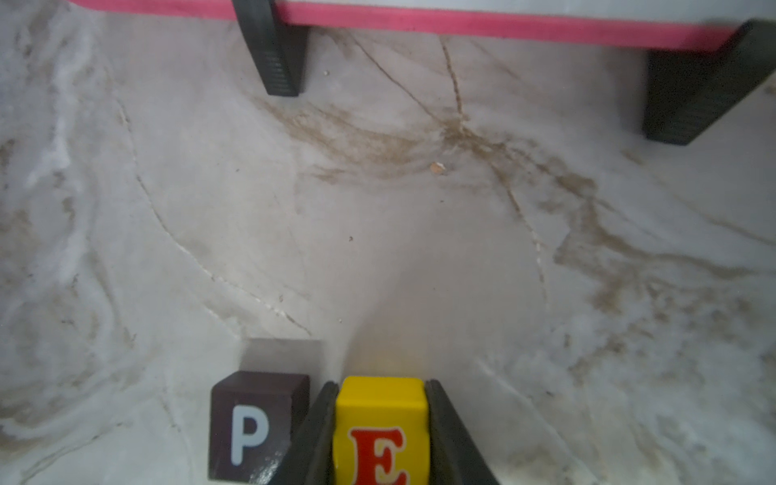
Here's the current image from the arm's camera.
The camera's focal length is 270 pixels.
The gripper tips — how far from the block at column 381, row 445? 0.7 inches.
